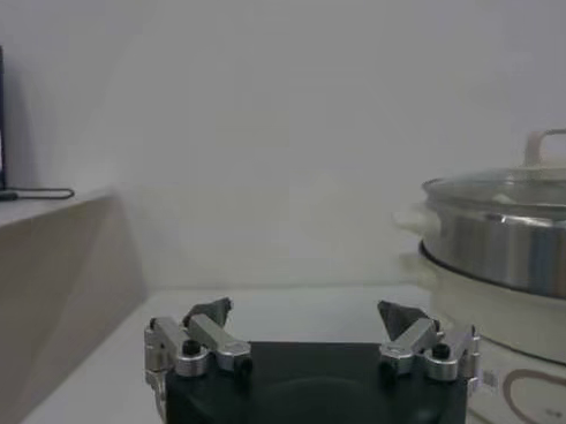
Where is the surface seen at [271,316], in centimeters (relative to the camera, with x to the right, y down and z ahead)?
(-1.8, 17.0, 61.7)

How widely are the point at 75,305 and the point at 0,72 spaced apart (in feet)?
1.533

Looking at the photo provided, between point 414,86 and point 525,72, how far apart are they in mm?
186

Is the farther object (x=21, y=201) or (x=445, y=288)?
(x=21, y=201)

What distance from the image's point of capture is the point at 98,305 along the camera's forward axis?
78.3 cm

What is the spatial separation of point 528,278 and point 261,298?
0.455 m

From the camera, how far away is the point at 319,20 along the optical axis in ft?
2.217

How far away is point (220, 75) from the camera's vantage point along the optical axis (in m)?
0.702

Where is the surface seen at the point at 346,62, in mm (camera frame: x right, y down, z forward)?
(115, -270, 683)

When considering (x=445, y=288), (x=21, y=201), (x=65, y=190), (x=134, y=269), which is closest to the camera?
(x=445, y=288)

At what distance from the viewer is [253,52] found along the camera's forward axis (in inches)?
27.25

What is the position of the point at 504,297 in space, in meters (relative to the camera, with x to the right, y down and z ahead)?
(0.195, 0.076, 0.328)

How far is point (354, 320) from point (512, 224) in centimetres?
31.9

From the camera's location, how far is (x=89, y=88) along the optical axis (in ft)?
2.367

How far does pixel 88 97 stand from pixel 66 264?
1.098ft

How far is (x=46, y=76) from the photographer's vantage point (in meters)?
0.724

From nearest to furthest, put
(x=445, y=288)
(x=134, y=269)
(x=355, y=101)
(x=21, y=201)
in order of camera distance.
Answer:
(x=445, y=288) → (x=21, y=201) → (x=355, y=101) → (x=134, y=269)

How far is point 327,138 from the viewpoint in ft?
2.314

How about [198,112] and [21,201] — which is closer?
[21,201]

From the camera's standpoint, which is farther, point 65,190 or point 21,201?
point 65,190

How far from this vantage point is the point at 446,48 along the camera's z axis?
66.5 cm

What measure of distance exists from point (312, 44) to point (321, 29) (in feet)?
0.096

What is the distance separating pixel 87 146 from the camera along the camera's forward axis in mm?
737
